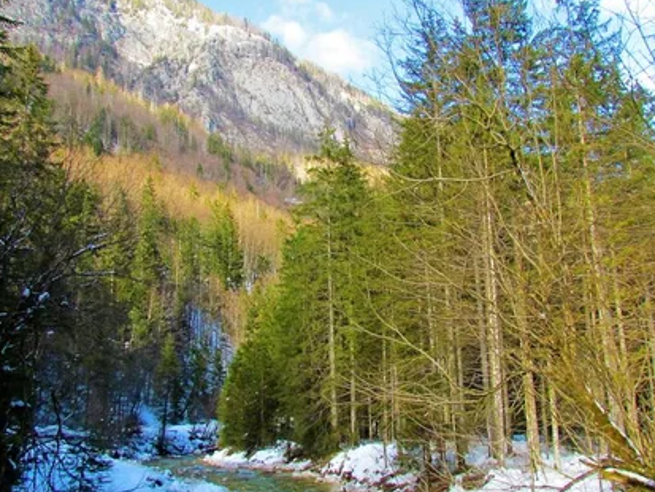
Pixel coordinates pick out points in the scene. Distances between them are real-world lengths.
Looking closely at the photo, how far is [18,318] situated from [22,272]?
0.73m

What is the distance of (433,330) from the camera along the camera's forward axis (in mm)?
8264

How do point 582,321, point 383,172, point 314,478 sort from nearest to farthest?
point 582,321, point 383,172, point 314,478

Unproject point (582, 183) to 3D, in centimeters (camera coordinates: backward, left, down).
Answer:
(-426, -182, -45)

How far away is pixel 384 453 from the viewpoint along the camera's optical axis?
19.0m

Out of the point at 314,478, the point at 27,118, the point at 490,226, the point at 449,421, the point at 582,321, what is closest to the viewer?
the point at 582,321

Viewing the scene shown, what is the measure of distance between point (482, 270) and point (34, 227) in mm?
6826

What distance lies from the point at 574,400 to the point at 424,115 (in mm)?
1934

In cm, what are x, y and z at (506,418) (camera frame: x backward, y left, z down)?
(-1374, -417, 401)

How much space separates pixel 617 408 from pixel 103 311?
11.5 meters

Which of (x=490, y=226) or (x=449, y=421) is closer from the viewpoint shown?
(x=490, y=226)

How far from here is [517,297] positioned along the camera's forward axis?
116 inches

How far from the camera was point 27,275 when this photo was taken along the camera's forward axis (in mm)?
8325

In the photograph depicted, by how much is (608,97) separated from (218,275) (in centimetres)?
6785

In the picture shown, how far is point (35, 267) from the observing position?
8.44m

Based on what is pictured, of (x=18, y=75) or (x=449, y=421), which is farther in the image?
(x=18, y=75)

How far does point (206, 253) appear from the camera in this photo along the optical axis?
6626 cm

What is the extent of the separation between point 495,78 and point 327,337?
21.4 m

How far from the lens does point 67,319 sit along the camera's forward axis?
8.67 m

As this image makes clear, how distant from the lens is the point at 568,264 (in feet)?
10.3

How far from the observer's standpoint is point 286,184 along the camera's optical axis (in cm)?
1538

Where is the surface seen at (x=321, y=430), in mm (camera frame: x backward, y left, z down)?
(-24883, 279, 7873)

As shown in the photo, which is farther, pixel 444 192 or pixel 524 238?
pixel 444 192
